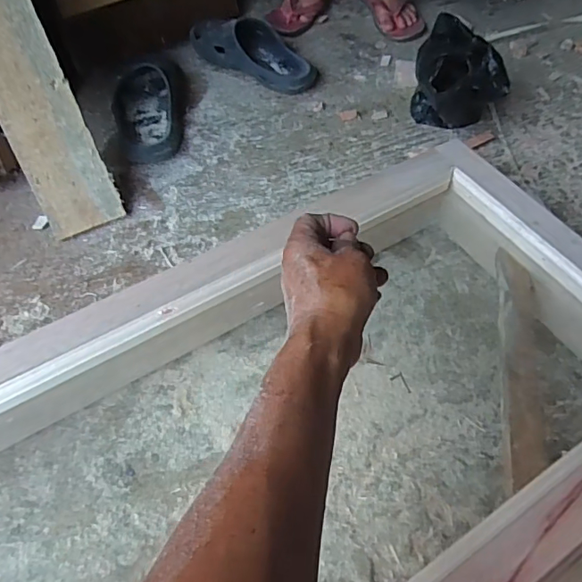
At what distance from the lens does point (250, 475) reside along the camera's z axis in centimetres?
24.2

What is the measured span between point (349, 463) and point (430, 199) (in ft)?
1.169

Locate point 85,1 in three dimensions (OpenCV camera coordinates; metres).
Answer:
(-0.360, -0.507, 0.887)

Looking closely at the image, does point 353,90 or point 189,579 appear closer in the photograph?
point 189,579

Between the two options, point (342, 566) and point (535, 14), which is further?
point (535, 14)

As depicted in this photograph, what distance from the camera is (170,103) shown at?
2.852 ft

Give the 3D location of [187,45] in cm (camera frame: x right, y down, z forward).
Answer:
(-20.9, -49.5, 102.1)

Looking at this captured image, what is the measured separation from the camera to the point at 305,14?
1071 mm

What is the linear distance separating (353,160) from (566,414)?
1.625 feet

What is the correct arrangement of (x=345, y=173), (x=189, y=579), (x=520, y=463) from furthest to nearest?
(x=345, y=173) > (x=520, y=463) > (x=189, y=579)

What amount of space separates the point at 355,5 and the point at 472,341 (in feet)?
2.831

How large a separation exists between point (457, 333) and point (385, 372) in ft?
0.383

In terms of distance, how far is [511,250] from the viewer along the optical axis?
636mm

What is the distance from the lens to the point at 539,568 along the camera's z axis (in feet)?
1.325

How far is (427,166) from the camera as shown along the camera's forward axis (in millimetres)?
675

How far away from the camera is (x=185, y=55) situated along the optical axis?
3.309ft

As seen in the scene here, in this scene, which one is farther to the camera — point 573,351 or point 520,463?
point 573,351

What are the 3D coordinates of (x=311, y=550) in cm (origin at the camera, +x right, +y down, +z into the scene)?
(1.0, 12.9, 25.2)

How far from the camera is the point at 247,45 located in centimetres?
94.6

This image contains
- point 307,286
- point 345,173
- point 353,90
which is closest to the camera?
point 307,286

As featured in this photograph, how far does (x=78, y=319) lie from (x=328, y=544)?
34.5 centimetres

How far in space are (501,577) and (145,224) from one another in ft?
2.044

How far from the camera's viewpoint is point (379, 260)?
71.2 cm
